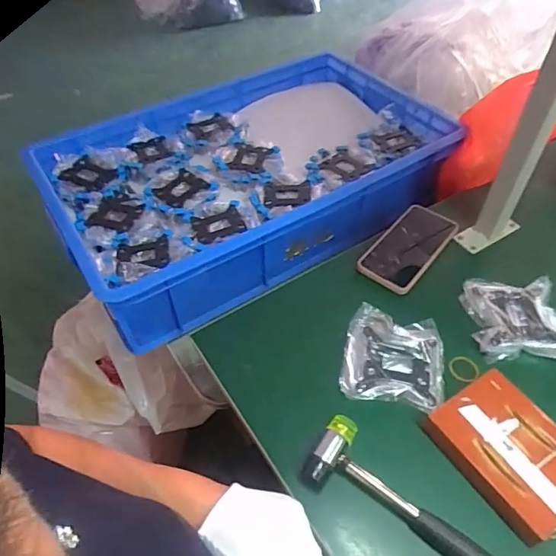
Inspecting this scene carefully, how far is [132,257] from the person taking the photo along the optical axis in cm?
63.6

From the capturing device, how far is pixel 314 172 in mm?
759

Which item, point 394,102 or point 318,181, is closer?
point 318,181

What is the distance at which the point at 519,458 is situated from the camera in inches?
17.66

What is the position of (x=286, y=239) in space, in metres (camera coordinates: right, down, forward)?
(0.013, -0.057, 0.683)

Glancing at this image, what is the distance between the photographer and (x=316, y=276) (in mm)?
641

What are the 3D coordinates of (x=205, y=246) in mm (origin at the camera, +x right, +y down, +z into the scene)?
(-100, -43, 636)

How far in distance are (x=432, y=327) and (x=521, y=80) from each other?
1.353 ft

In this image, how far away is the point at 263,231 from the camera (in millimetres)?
623

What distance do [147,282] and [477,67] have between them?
2.413ft

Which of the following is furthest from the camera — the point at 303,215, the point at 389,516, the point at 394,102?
the point at 394,102

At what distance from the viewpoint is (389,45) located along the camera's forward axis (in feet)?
3.374

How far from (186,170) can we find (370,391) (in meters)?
0.455

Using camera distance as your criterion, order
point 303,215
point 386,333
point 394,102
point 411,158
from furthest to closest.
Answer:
point 394,102 > point 411,158 > point 303,215 > point 386,333

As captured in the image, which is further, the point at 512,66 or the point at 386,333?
the point at 512,66

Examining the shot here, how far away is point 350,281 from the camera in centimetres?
63.8

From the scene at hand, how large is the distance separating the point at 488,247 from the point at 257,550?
0.514m

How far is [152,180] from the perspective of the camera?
0.753 meters

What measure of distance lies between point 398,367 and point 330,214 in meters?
0.262

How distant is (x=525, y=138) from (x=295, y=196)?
1.042 feet

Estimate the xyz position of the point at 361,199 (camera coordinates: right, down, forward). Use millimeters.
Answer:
(129, -121, 719)

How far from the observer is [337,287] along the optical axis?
0.636 meters

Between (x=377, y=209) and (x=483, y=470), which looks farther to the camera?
(x=377, y=209)
